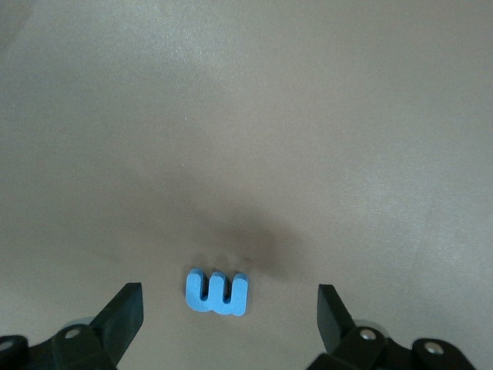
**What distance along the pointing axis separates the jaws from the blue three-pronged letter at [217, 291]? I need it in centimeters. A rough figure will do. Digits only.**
1

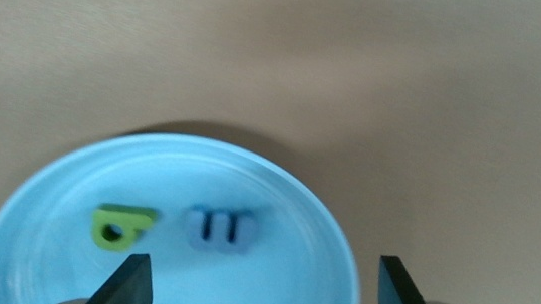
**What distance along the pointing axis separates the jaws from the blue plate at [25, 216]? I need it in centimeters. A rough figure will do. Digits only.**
3

